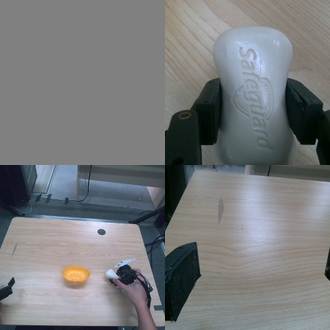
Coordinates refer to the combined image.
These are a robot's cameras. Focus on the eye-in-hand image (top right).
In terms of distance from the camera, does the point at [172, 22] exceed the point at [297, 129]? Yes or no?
Yes.

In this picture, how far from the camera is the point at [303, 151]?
11.6cm.

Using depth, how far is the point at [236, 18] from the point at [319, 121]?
10.9cm.

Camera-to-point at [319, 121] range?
7.1cm.

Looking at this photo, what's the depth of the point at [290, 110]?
8.3cm.

